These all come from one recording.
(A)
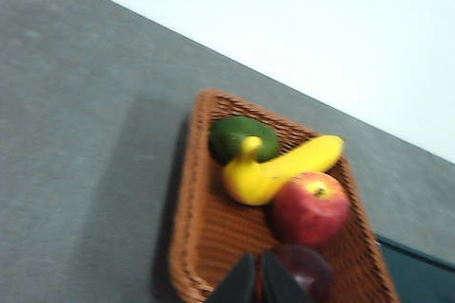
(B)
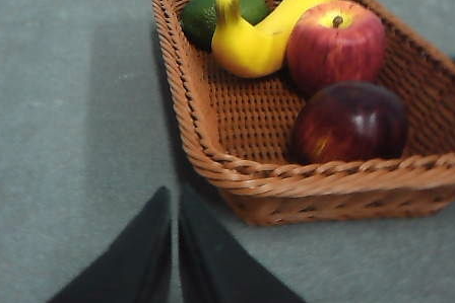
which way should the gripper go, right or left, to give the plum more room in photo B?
left
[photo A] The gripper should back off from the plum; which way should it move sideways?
left
